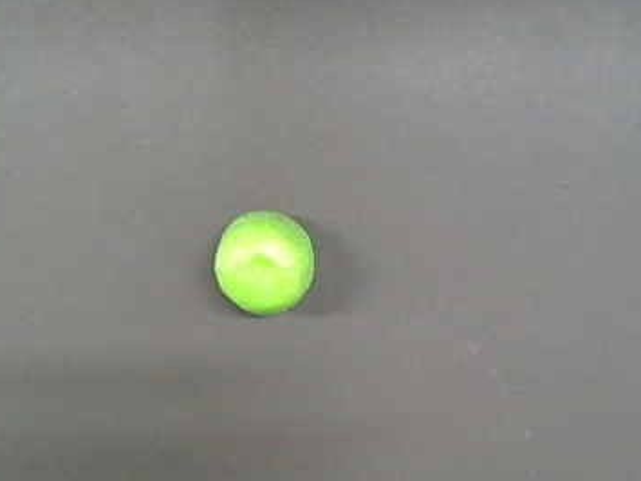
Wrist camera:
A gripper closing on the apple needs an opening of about 7 cm.
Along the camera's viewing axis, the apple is 49 cm out.
